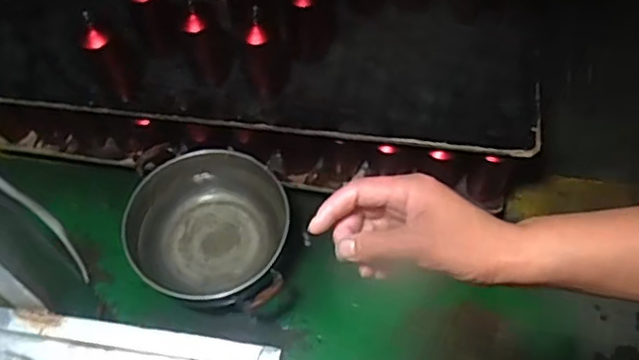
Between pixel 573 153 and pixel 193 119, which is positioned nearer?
pixel 193 119

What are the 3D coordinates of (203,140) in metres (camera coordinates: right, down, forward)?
(-0.252, -0.085, 1.358)

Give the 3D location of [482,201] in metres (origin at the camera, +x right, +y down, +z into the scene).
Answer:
(0.385, 0.051, 1.486)

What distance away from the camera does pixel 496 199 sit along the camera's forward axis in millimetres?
1486

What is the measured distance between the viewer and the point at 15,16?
1.438 m

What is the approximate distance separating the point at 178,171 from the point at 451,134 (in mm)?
582

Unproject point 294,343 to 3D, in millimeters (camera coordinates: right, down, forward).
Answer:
(-53, 343, 1313)

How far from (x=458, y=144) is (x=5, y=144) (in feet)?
3.466

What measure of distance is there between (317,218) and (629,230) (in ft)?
0.664

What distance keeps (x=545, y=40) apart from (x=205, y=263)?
89.0cm

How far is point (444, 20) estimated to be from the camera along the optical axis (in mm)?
1356

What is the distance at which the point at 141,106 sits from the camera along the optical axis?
128.7 centimetres

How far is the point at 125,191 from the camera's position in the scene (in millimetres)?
1758

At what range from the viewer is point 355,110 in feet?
4.152

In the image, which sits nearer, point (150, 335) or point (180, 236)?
point (150, 335)

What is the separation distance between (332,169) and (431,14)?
1.308ft

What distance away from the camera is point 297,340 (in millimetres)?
1317

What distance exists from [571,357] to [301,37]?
34.58 inches

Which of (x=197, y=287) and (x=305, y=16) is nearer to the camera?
(x=305, y=16)

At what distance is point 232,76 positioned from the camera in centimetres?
127.2

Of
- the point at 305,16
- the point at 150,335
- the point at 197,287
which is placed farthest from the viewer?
the point at 197,287

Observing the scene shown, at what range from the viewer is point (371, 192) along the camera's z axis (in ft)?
1.408

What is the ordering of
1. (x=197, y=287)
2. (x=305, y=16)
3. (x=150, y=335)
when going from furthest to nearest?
(x=197, y=287) → (x=305, y=16) → (x=150, y=335)
